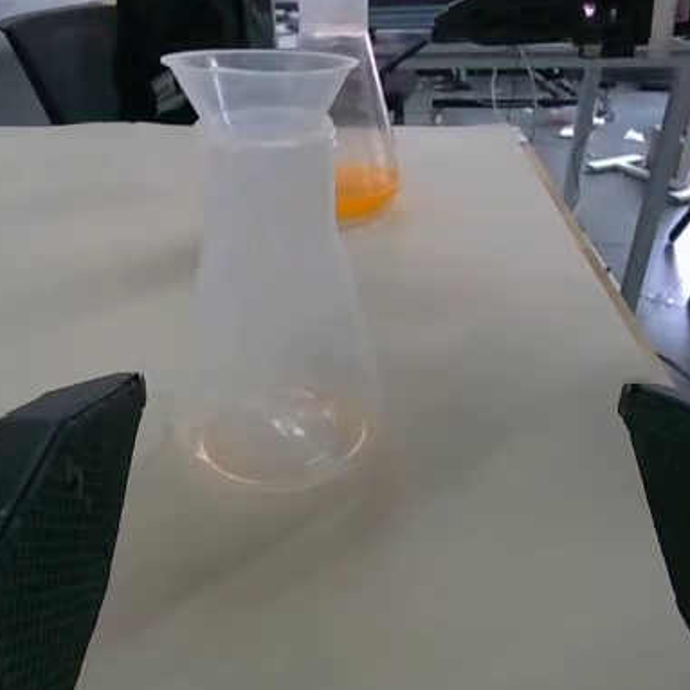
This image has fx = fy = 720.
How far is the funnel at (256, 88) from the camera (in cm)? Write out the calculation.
Actual span ≈ 4.5 cm
Edges: (182, 88), (339, 88)
Apparent span = 339 - 182 = 157 px
Depth = focal length × actual span / apparent span = 720 × 4.5 / 157 = 20.6 cm
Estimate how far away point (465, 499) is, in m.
0.242
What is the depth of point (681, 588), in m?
0.086
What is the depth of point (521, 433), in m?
0.274
